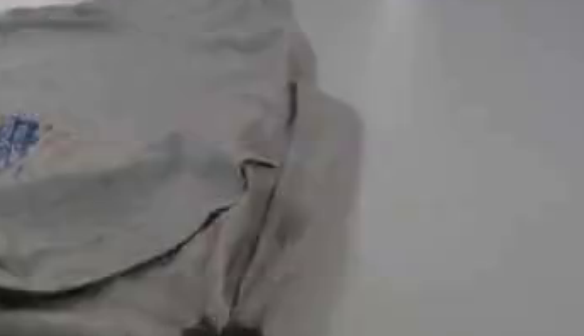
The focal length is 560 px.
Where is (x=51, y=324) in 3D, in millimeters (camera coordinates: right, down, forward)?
(-111, 72, 242)

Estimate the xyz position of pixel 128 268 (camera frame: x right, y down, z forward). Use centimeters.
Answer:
(-8.2, 5.0, 27.0)

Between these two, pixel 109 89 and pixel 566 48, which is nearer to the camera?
pixel 109 89

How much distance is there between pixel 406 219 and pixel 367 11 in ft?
0.852

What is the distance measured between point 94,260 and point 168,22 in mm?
281

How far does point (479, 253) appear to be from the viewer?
0.983ft

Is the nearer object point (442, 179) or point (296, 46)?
point (442, 179)

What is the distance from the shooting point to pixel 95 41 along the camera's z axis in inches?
18.45

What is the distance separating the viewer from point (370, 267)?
29.0 cm

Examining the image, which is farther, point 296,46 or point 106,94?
point 296,46

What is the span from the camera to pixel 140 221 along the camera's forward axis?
0.302 m

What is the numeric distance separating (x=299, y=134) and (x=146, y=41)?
178 millimetres

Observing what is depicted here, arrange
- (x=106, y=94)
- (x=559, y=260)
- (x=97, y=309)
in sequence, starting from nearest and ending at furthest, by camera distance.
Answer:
(x=97, y=309) → (x=559, y=260) → (x=106, y=94)

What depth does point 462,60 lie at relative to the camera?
0.453 m

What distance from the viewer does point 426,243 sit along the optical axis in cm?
30.3

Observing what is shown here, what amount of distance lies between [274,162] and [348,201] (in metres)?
0.049

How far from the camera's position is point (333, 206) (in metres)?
0.322

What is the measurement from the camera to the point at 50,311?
25.1 cm

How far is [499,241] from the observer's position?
1.006 ft

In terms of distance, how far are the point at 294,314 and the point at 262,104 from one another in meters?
0.174

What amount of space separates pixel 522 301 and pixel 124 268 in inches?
7.51

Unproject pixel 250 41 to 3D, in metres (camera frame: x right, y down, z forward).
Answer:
(-0.035, -0.100, 0.461)

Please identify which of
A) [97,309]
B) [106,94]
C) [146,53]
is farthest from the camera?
[146,53]
